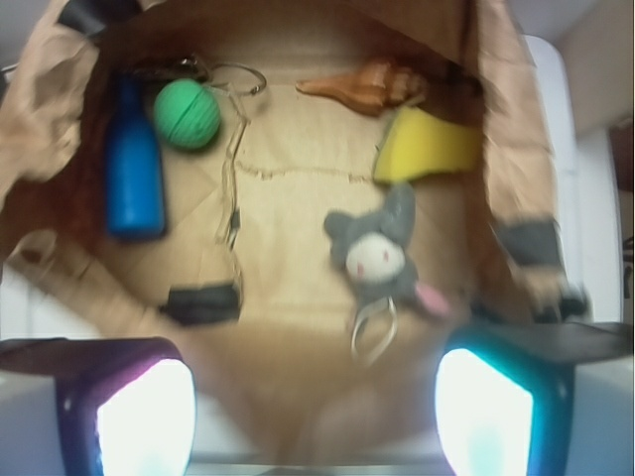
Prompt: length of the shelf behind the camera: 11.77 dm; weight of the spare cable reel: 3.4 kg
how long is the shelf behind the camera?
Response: the shelf behind the camera is 11.77 dm long.

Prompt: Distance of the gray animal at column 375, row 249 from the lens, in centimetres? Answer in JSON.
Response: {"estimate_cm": 18.7}

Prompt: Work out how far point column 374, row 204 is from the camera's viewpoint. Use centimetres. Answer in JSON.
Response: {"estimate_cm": 22.7}

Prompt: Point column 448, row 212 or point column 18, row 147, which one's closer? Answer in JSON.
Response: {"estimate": "point column 18, row 147"}

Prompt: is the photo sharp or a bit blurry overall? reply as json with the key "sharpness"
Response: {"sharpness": "a bit blurry"}

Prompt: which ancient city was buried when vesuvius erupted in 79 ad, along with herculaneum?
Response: pompeii

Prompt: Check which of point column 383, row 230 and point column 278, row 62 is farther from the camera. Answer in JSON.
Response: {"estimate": "point column 278, row 62"}

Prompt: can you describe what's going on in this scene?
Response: a gripper's two glowing fingertips are at the bottom of the view, looking down into a space lined with brown paper or cardboard. inside are a blue bottle-shaped object, a green ball, an orange-brown shell, a yellow wedge-like piece and a gray plush animal, along with some string and a dark object.

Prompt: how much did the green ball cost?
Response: can't tell from a photo

